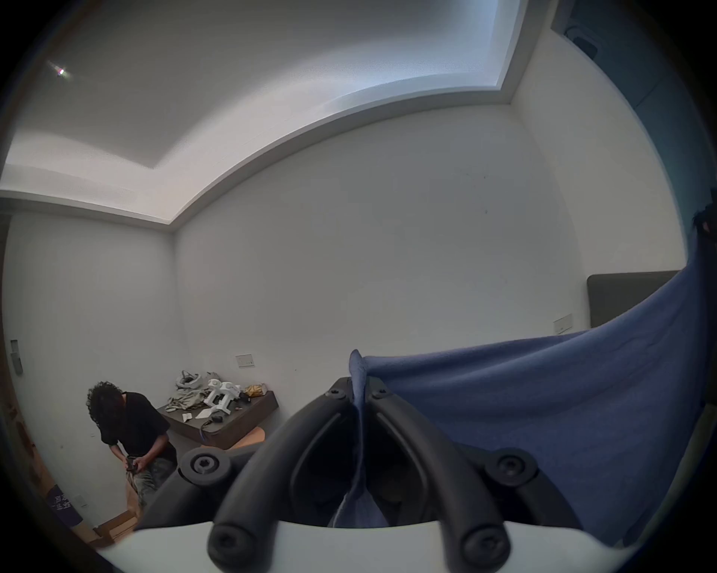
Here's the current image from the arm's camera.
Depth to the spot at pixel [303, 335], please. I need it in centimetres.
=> 126.8
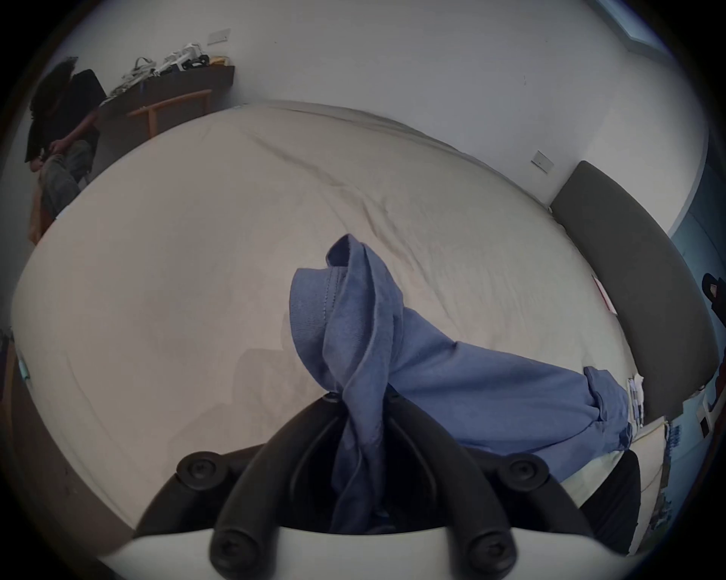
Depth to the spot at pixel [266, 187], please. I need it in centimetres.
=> 27.9
